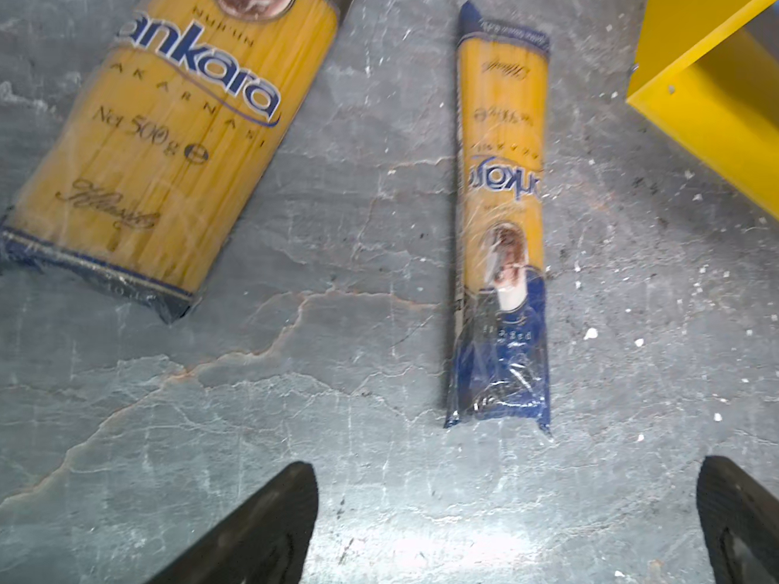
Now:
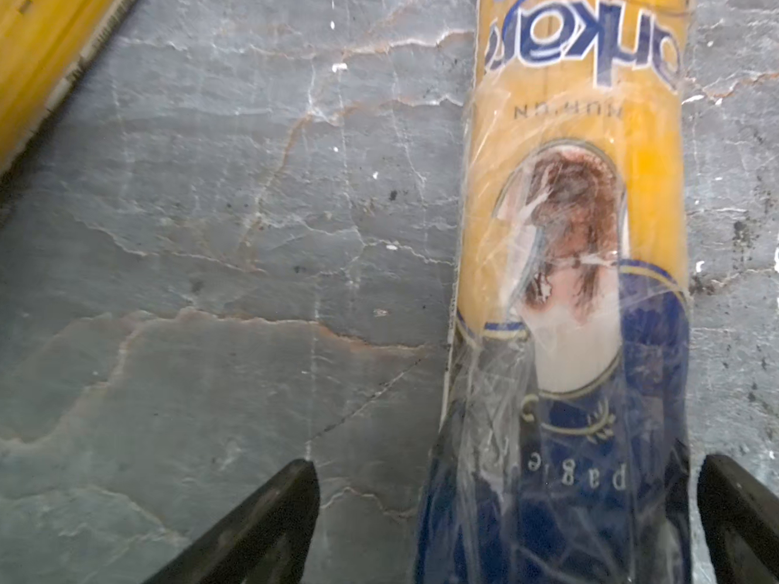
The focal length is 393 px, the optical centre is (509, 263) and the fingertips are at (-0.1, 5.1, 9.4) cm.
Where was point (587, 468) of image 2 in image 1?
[518, 333]
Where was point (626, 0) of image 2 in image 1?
[524, 167]
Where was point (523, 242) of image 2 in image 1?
[492, 259]
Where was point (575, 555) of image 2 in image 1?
[516, 358]
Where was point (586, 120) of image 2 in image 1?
[512, 214]
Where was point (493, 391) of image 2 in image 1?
[485, 312]
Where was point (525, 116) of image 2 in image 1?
[489, 210]
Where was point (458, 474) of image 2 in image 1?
[474, 342]
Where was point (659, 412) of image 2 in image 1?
[539, 316]
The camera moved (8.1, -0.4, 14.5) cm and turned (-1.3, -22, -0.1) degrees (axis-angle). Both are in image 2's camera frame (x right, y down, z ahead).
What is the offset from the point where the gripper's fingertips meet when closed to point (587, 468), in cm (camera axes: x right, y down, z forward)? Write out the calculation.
In image 1: (518, 333)
Lens distortion: small
Corrected for the turn = (518, 333) rotated by (1.3, 22, 0.1) degrees = (678, 330)
Shift in y = 330 - 468 = -138 px
Pixels from centre = 330 - 263 = 67 px
Depth = (focal length · move down - pixels from centre · move ahead) / shift = (393 · (-0.4) - 67 · 14.5) / (-138) = (-157.2 - 971.5) / (-138) = -1128.7 / (-138) = 8.2 cm
Right of the camera ≈ 1.6 cm
Down from the camera ≈ 4.0 cm
Offset = (right, down, depth) - fingertips = (1.6, 4.0, 8.2) - (-0.1, 5.1, 9.4) = (1.7, -1.1, -1.2) cm
Between the fingers? maybe
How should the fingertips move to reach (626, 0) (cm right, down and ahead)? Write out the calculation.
In image 1: (524, 167)
Lens distortion: small
Corrected for the turn = (524, 167) rotated by (1.3, 22, 0.1) degrees = (686, 148)
Shift in y = 148 - 0 = 148 px
Pixels from centre = 148 - 263 = -115 px
Depth = (focal length · move down - pixels from centre · move ahead) / shift = (393 · (-0.4) - (-115) · 14.5) / 148 = (-157.2 - (-1667.5)) / 148 = 1510.3 / 148 = 10.2 cm
Right of the camera ≈ 3.0 cm
Down from the camera ≈ -6.4 cm
Offset = (right, down, depth) - fingertips = (3.0, -6.4, 10.2) - (-0.1, 5.1, 9.4) = (3.1, -11.5, 0.8) cm
Between the fingers? no
